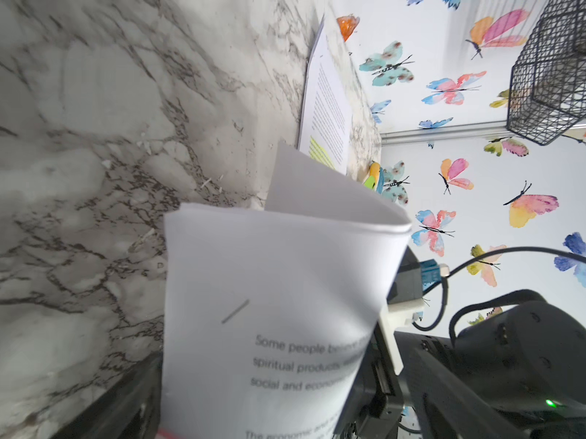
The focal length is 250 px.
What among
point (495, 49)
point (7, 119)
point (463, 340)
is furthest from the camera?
point (495, 49)

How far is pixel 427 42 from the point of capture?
1.599ft

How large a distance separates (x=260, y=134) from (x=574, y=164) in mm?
951

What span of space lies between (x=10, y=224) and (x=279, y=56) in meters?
0.23

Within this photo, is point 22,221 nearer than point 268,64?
Yes

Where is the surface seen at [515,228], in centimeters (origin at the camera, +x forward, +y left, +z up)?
(76.6, -66.6, -2.7)

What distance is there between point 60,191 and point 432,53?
0.64m

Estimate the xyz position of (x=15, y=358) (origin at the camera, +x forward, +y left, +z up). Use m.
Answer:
(0.085, 0.102, -0.048)

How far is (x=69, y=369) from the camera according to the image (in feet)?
0.33

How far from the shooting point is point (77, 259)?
3.99 inches

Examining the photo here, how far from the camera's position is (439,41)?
0.48 meters

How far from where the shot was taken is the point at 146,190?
0.418 ft

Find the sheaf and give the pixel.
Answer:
(271, 304)

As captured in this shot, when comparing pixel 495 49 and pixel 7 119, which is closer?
pixel 7 119

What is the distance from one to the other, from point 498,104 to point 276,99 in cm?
75.7

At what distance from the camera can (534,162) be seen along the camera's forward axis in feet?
2.48

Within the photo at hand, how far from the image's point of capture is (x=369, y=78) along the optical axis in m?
0.60

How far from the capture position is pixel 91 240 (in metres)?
0.11
